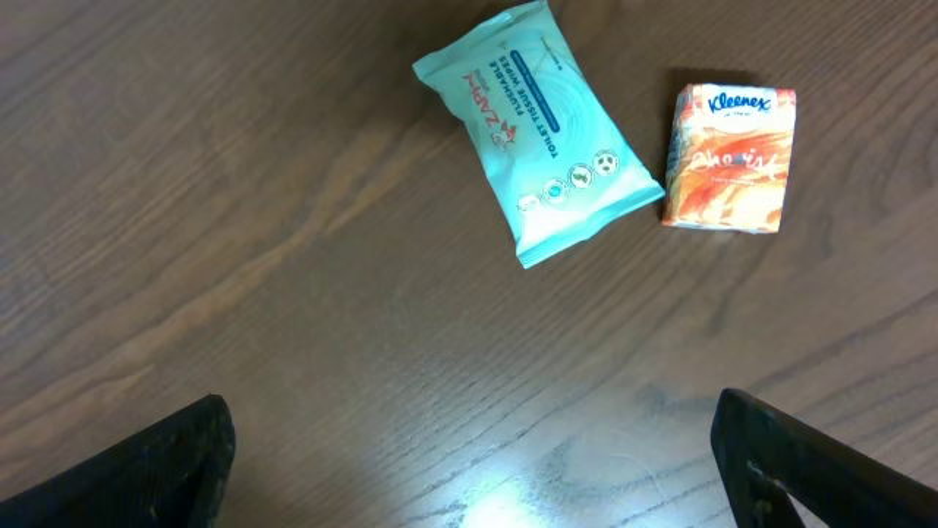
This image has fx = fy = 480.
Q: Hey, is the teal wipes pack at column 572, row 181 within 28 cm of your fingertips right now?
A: yes
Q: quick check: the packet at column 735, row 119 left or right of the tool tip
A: right
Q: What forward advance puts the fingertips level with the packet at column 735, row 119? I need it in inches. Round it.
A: about 7 in
